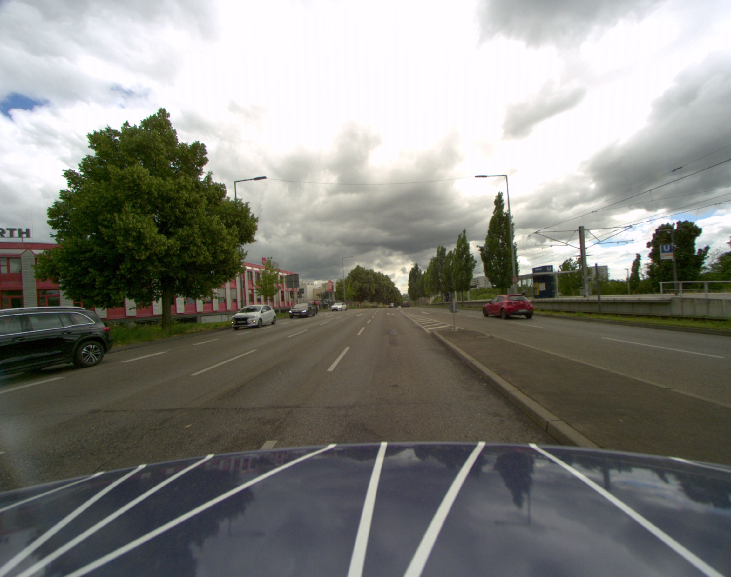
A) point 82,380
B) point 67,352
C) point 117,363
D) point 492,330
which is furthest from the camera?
point 492,330

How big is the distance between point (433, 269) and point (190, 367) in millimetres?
42732

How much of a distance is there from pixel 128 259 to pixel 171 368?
27.1ft

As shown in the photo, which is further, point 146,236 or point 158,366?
point 146,236

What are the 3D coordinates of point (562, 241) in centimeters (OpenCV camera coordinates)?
(1746, -412, 2445)

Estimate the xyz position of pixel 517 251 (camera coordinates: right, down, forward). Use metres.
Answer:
(13.98, -3.34, 25.41)

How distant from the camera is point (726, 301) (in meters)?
13.1

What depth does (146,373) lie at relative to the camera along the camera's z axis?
24.8ft

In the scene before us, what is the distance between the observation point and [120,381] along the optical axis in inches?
268

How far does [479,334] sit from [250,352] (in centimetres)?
827

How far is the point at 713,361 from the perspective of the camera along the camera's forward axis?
5896 millimetres

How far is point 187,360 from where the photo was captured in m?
8.91

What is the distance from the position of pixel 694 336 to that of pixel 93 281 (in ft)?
76.5

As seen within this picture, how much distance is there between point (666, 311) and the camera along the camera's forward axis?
15836 millimetres

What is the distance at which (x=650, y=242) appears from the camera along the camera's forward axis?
3939 cm

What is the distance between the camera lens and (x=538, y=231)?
2484 cm

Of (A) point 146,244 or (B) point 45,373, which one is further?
(A) point 146,244

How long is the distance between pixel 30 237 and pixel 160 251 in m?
25.9

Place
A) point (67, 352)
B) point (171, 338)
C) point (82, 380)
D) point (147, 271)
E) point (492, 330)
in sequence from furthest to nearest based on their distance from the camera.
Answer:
point (171, 338), point (147, 271), point (492, 330), point (67, 352), point (82, 380)

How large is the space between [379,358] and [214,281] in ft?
49.4

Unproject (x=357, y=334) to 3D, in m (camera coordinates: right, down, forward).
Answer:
(-0.28, 2.10, 13.23)

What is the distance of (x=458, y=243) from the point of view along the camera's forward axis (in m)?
36.7

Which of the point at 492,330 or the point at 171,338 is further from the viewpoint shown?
the point at 171,338
